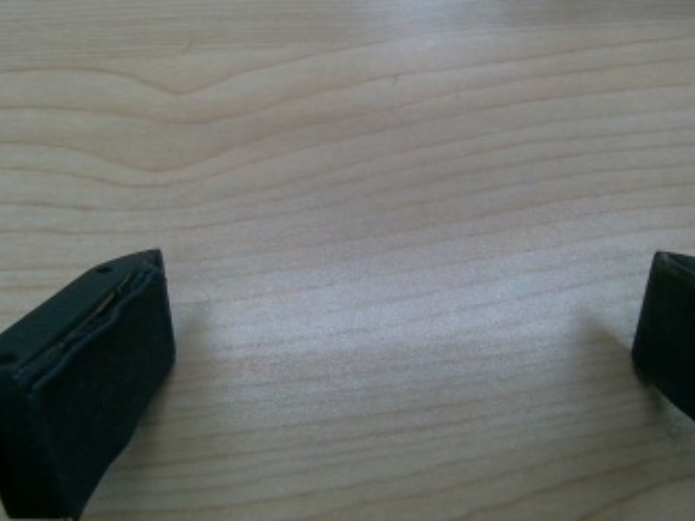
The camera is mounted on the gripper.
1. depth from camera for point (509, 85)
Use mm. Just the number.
129
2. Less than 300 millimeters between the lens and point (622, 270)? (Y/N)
Y
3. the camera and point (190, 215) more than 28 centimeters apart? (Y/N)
N
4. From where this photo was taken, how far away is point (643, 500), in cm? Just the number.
9
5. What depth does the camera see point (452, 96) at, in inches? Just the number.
5
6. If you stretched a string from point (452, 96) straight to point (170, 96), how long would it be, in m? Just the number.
0.08
